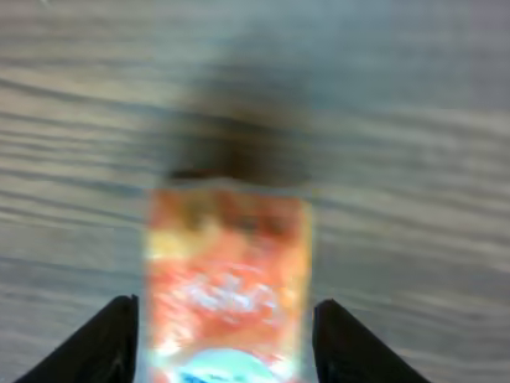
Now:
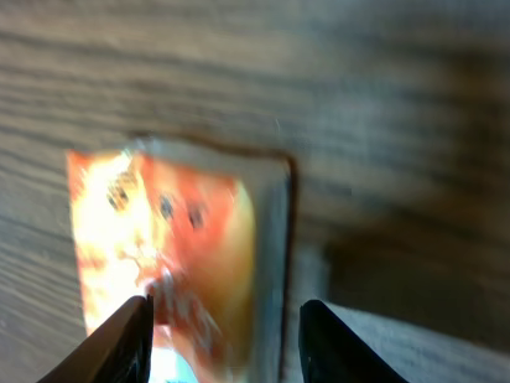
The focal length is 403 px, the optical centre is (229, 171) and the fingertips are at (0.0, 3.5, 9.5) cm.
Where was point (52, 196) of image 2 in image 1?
[80, 232]
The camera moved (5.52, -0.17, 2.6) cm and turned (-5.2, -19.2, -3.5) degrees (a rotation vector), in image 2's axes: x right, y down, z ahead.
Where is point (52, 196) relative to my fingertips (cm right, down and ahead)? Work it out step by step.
Match in image 1: (80, 232)
Lens distortion: small
Corrected for the turn = (80, 232) rotated by (5.2, 19.2, 3.5) degrees = (220, 187)
Disparity in x = 220 - 52 = 168 px
Pixels from centre = 220 - 229 = -9 px
Depth = (focal length × move right - pixels from centre × move ahead) / disparity = (403 × 5.52 - (-9) × 2.6) / 168 = (2224.56 - (-23.4)) / 168 = 2247.96 / 168 = 13.4 cm
Right of the camera = (x - centre x) × depth / focal length = (52 - 229) × 13.4 / 403 = -5.9 cm
Down from the camera = (y - centre y) × depth / focal length = (196 - 171) × 13.4 / 403 = 0.8 cm
Offset = (right, down, depth) - fingertips = (-5.9, 0.8, 13.4) - (0.0, 3.5, 9.5) = (-5.9, -2.7, 3.9) cm
Would the fingertips close on that exact spot? no
